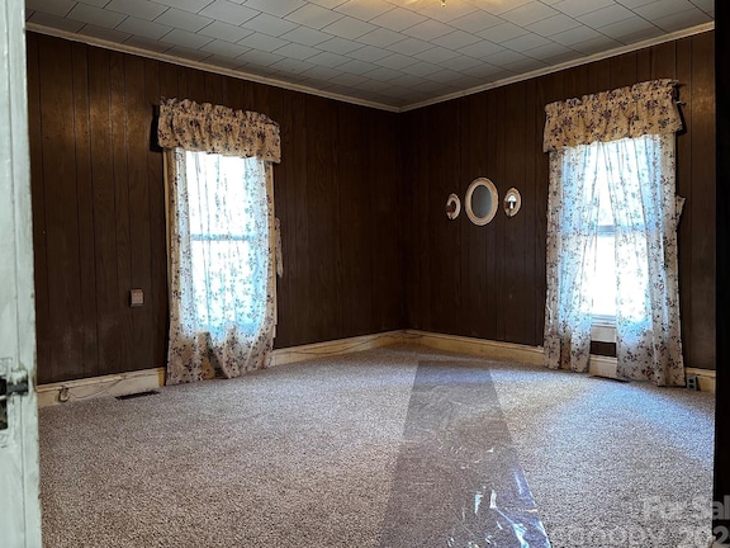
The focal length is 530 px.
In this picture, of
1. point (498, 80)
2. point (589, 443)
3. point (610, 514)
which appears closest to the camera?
point (610, 514)

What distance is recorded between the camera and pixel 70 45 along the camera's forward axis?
12.8ft

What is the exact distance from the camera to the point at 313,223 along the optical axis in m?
5.47

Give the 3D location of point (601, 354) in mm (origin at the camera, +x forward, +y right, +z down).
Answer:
(4554, 2025, 689)

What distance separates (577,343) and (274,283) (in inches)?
109

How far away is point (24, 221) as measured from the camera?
27.8 inches

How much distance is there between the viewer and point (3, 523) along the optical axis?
686 mm

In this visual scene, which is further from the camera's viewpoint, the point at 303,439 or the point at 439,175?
the point at 439,175

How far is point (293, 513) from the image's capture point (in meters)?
2.21

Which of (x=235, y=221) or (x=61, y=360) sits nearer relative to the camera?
(x=61, y=360)

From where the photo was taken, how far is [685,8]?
140 inches

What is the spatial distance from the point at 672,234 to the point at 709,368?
3.38 feet

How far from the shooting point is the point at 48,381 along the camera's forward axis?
12.6 feet

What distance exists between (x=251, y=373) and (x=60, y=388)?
4.90ft

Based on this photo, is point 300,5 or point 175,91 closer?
point 300,5

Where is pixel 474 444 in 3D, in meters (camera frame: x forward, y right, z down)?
(2.95, 0.61, 0.94)

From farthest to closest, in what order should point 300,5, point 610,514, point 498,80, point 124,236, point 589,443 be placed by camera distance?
point 498,80 > point 124,236 > point 300,5 > point 589,443 > point 610,514

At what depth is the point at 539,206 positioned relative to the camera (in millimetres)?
4921

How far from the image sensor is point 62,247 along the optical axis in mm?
3885

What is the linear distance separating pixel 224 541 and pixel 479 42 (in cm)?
385

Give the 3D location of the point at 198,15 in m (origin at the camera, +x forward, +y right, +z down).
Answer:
(3.63, -1.14, -1.77)

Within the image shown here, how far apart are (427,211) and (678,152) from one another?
258 centimetres

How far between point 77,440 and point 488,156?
424cm
